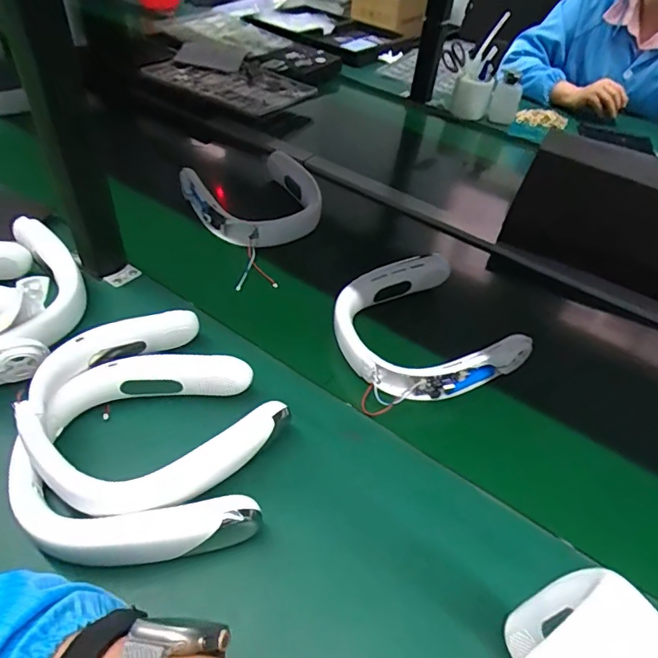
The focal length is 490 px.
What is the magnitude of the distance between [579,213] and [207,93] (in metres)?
0.771

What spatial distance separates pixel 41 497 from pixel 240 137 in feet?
2.738

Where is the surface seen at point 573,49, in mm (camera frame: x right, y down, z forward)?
(615, -704, 1230)

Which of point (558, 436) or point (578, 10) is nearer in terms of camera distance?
point (558, 436)

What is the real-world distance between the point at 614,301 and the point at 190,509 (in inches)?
26.42

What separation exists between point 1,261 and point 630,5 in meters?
1.414

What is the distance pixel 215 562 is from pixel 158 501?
7.2 cm

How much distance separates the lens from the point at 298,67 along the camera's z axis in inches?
47.74

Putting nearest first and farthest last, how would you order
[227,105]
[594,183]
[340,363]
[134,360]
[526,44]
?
[134,360], [340,363], [594,183], [227,105], [526,44]

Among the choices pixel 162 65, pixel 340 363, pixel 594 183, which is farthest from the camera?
pixel 162 65

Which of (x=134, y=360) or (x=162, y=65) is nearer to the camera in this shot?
(x=134, y=360)

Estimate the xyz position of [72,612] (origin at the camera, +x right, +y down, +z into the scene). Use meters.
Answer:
(-0.141, 0.156, 0.268)

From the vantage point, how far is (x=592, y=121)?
1.180m

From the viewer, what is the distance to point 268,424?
0.442m

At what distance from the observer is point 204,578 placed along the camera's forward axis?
0.404 m

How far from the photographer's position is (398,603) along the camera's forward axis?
41.9cm

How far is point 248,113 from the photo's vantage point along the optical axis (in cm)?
101.2

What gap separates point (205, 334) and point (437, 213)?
0.626 m

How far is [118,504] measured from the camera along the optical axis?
1.268 ft

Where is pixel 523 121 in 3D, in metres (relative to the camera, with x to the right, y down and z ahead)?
(0.461, -0.492, 1.158)

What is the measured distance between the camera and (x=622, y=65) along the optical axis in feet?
3.969

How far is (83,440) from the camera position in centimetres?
48.2

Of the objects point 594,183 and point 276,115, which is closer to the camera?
point 594,183
